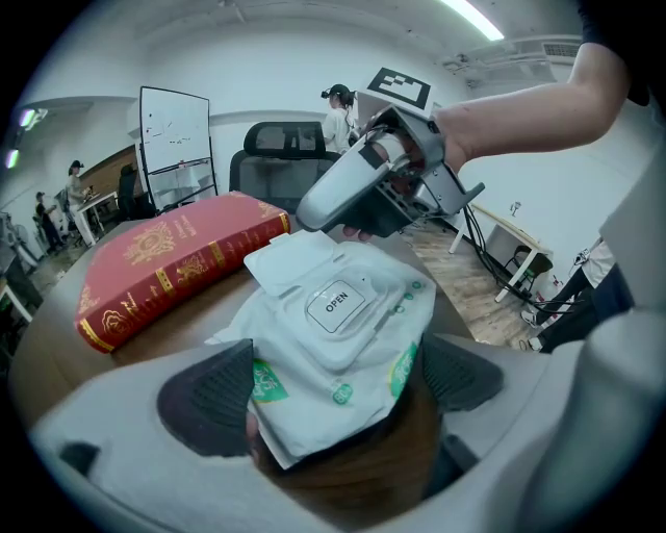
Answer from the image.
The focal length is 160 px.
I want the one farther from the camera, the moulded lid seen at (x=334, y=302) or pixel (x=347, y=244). Pixel (x=347, y=244)
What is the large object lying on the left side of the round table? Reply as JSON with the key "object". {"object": "book"}
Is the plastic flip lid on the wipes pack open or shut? Open
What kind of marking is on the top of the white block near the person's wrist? A black-and-white square marker pattern
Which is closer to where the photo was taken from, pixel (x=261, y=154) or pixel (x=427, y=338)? Pixel (x=427, y=338)
